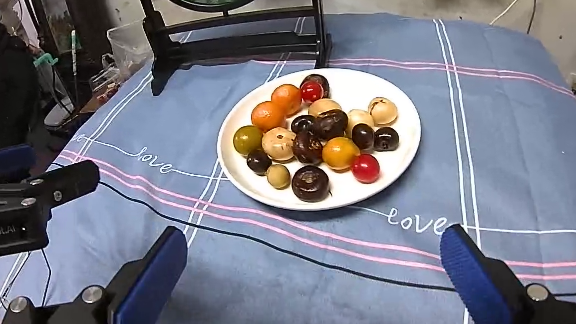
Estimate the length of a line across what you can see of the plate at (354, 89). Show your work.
Real size: about 25.2 cm
Edges: (217, 142), (420, 136)
Apparent size = sqrt((420 - 217)^2 + (142 - 136)^2) = 203 px
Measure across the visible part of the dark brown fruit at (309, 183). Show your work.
Real size: about 4.0 cm
Edges: (291, 183), (329, 183)
Apparent size = 329 - 291 = 38 px
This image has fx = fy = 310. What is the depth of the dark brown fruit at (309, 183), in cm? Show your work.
Distance from the camera = focal length * real size / apparent size = 310 * 4.0 / 38 = 32.6 cm
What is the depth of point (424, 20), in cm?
59.4
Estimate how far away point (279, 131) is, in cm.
37.8
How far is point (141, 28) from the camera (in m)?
1.064
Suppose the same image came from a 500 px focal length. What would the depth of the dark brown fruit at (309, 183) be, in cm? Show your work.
Distance from the camera = focal length * real size / apparent size = 500 * 4.0 / 38 = 52.6 cm
